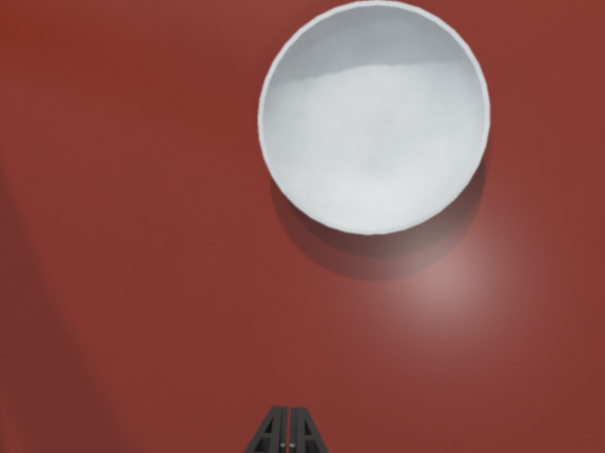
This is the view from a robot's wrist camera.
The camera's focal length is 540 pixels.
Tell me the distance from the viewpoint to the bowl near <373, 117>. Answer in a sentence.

I'd say 39.4 centimeters.

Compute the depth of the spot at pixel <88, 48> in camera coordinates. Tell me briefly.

About 40.9 centimeters.

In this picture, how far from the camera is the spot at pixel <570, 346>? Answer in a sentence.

It's about 41.7 centimeters away.

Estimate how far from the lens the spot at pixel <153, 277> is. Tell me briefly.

About 44.0 centimeters from the camera.

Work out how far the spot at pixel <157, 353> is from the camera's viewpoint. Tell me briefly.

Roughly 45.3 centimeters.

